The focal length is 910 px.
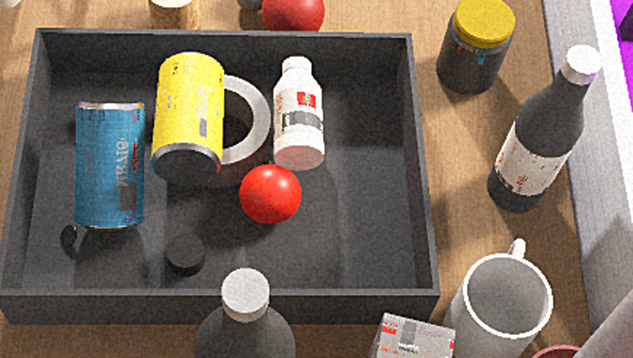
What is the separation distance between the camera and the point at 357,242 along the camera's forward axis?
0.929 meters

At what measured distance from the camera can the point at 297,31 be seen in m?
1.006

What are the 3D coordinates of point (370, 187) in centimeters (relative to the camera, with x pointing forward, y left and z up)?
(96.1, -5.7, -0.8)

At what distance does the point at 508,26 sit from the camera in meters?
0.952

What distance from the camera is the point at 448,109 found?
1.020 metres

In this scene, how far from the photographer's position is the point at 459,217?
0.955m

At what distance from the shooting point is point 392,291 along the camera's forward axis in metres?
0.827

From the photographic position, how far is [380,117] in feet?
3.297

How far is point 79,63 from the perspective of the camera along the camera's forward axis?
0.990m

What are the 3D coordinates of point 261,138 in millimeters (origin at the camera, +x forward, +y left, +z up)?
(924, 57, 41)
